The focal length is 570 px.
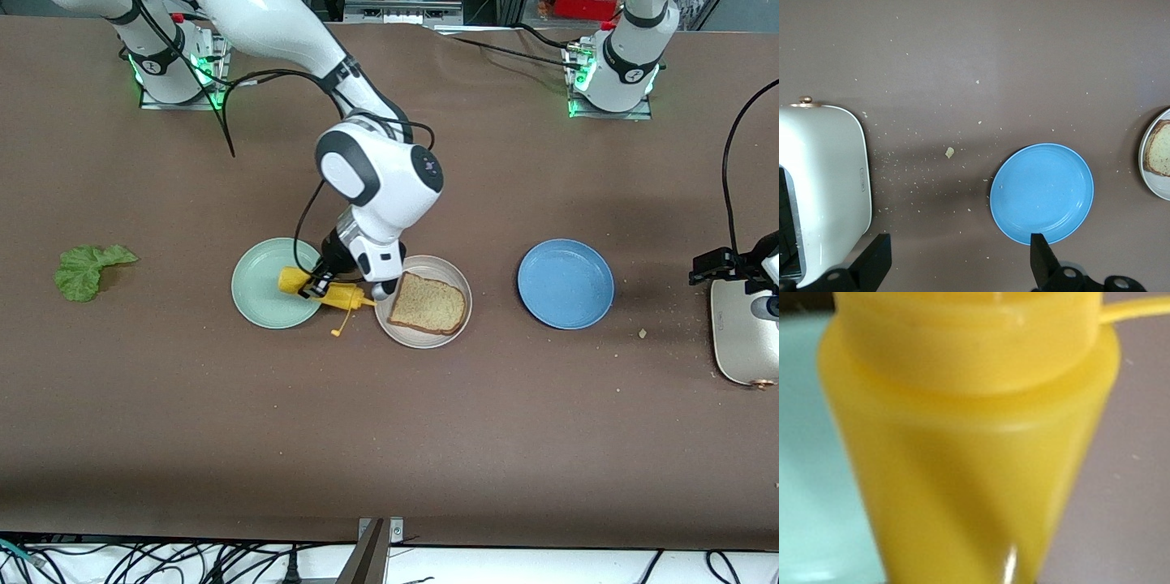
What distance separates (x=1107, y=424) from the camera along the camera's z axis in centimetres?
38.5

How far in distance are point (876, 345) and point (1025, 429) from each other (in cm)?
2.4

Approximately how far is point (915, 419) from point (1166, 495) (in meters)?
0.43

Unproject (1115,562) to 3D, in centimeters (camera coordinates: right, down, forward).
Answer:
(12.6, 11.1, 51.8)

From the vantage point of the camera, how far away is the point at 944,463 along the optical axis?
84 mm

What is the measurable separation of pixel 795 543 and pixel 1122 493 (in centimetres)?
24.3

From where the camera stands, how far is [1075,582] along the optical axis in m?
0.51

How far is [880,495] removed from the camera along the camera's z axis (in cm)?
9.1

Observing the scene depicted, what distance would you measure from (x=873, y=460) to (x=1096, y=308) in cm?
14.8

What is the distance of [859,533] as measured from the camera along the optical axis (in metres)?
0.36

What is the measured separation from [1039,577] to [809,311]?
0.32 meters

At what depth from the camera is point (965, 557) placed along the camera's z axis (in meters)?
0.10

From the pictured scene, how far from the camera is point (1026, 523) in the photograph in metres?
0.10

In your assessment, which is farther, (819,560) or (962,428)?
(819,560)

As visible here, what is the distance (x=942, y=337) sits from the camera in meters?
0.07

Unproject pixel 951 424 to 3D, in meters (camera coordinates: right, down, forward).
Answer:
(-0.003, -0.002, 0.079)

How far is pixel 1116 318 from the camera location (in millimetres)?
306

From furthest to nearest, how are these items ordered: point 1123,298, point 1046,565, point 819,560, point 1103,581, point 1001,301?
1. point 1103,581
2. point 1046,565
3. point 819,560
4. point 1123,298
5. point 1001,301

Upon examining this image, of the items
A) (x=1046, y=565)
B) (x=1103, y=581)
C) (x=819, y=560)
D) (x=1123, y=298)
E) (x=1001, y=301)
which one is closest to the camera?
(x=1001, y=301)

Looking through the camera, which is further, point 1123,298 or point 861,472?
point 1123,298

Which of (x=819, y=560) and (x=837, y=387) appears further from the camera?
(x=819, y=560)

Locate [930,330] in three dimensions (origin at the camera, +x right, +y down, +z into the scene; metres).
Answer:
(-0.006, -0.014, 0.073)
